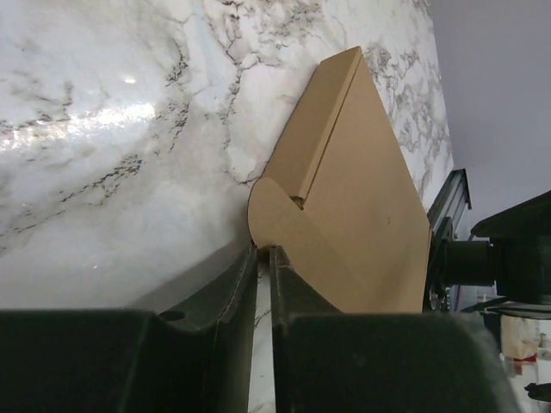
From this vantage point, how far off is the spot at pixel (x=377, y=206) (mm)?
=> 285mm.
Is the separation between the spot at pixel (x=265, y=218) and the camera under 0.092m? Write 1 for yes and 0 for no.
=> 0
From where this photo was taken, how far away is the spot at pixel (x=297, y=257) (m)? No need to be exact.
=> 0.18m.
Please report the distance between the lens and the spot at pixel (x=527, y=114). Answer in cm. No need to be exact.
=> 60cm.
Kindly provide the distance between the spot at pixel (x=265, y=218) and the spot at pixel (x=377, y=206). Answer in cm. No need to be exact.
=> 15cm.
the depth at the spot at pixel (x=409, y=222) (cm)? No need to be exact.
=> 35cm.
